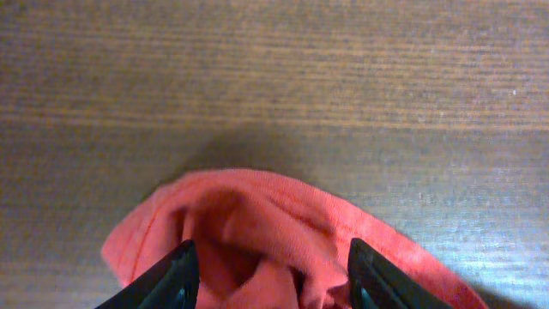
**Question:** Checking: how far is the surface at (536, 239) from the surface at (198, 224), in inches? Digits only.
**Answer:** 5.4

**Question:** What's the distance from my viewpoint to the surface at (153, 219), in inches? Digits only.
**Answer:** 4.2

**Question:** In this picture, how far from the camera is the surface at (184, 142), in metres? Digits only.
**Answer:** 0.113

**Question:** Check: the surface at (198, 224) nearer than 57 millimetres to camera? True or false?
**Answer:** false

